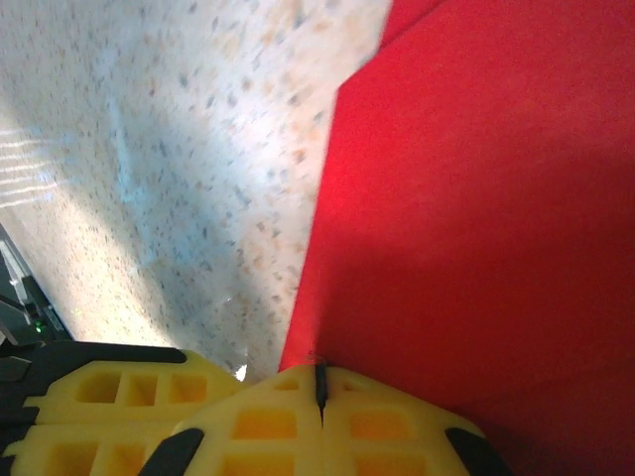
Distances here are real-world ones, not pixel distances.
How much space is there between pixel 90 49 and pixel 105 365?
107 mm

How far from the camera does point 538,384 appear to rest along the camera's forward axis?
0.056 m

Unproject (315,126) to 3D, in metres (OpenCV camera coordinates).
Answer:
(-0.001, -0.022, 0.072)

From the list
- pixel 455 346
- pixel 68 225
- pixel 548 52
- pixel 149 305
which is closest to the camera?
pixel 548 52

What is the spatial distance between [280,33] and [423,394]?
7.2cm

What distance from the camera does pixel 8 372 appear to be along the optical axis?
0.101 metres

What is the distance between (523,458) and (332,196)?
54 millimetres

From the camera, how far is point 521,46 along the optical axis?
45 millimetres

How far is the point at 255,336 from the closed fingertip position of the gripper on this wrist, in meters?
0.030

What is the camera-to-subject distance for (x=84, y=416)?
0.313 feet

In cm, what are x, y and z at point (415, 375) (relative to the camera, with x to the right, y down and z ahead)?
(1.8, 2.5, 7.2)

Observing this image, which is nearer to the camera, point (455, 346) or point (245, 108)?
point (455, 346)

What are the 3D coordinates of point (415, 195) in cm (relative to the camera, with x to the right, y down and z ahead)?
(1.5, -0.7, 6.1)

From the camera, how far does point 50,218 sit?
0.279 metres

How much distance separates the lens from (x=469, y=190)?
55mm

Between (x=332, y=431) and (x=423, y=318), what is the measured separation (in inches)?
0.94

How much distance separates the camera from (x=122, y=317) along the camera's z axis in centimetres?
21.7

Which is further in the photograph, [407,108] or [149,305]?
[149,305]

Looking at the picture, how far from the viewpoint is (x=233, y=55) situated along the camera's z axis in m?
0.082

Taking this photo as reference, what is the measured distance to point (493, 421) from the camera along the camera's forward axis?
0.207 feet

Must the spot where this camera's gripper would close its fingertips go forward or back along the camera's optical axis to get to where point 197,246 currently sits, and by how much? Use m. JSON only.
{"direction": "forward", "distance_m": 0.029}

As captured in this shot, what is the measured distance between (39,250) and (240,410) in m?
0.384

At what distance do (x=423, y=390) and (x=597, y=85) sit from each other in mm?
55

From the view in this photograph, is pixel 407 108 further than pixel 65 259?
No

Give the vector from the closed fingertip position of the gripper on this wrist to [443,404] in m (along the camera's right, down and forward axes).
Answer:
(0.021, -0.005, -0.024)

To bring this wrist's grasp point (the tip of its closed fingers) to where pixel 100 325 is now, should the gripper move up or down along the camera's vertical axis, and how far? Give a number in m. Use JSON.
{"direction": "down", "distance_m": 0.024}

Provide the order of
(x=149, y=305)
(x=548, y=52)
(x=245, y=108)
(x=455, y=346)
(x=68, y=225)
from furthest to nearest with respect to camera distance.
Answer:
(x=68, y=225) → (x=149, y=305) → (x=245, y=108) → (x=455, y=346) → (x=548, y=52)
